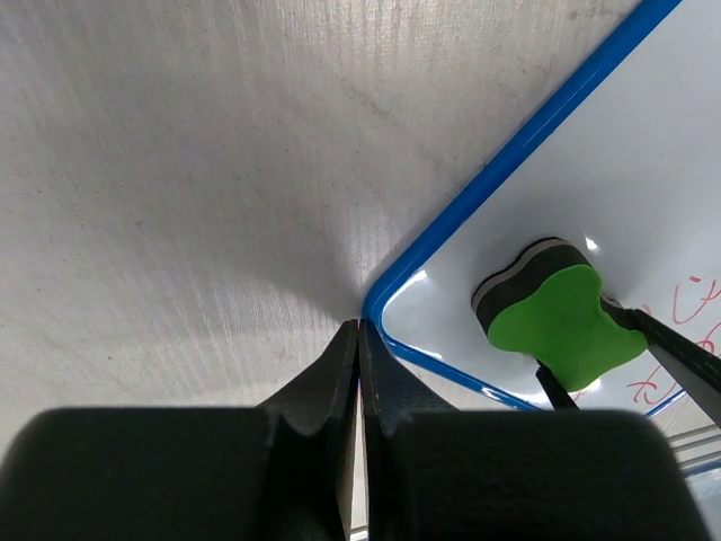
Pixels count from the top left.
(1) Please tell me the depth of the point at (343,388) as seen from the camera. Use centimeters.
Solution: 9.0 centimeters
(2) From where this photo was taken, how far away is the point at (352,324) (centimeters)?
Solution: 14.1 centimeters
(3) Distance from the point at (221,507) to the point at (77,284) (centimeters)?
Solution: 11.6 centimeters
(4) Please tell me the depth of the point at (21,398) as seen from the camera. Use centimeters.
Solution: 14.6 centimeters
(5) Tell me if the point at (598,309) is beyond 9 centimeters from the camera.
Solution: yes
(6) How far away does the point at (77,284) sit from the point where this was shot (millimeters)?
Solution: 124 millimeters
